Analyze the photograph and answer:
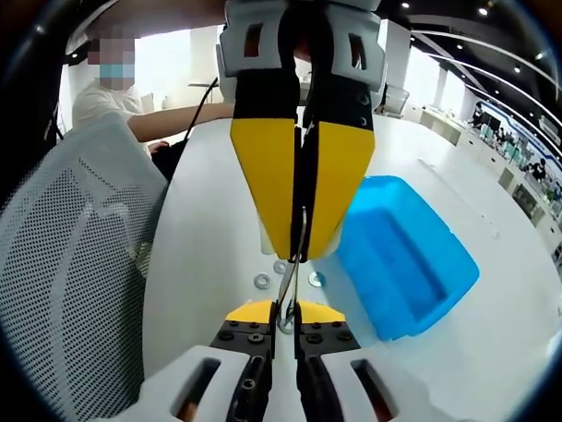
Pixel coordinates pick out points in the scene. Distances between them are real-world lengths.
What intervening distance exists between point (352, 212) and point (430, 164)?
0.373 metres

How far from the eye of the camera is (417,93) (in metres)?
3.043

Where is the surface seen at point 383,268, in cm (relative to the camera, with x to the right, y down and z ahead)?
(7.2, 4.1, 12.1)

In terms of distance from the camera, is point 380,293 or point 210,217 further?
point 210,217

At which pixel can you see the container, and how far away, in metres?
[411, 256], 0.185 metres

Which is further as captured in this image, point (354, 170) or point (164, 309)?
point (164, 309)

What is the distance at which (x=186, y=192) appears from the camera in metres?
0.260

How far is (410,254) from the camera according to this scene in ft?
0.614

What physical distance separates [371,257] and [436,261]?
0.361 ft

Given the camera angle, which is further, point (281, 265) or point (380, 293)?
point (281, 265)

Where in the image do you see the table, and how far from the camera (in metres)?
(207, 264), 0.176 metres

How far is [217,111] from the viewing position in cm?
51.9

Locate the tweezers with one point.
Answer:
[294,277]

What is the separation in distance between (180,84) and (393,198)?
4.482 meters

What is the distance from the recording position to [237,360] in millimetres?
50

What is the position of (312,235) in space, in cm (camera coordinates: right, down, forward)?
(1.0, 0.8, 6.3)

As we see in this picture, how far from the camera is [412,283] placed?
6.27 inches

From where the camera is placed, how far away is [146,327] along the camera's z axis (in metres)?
0.119

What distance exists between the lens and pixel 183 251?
0.185 m

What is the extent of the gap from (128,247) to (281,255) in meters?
0.217
